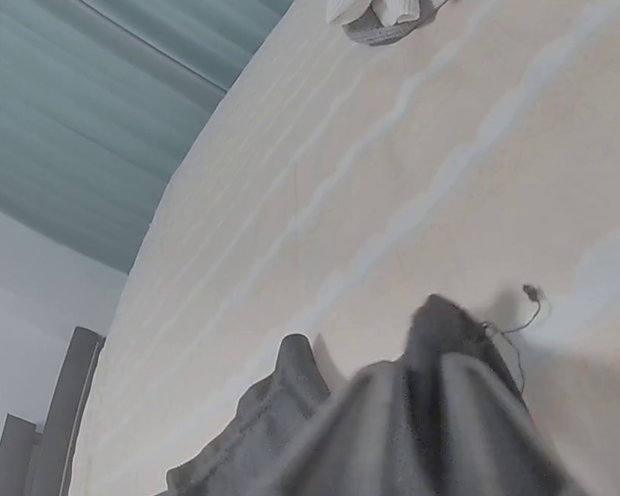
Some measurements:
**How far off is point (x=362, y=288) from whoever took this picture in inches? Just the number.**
6.9

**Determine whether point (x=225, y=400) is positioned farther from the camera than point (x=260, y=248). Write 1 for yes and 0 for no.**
0

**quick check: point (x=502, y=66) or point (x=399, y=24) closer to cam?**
point (x=502, y=66)

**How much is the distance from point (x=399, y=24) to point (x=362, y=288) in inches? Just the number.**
7.3

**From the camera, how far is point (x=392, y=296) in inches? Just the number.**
6.1

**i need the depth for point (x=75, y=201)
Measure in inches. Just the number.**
87.1

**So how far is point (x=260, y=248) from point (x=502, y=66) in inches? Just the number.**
8.8

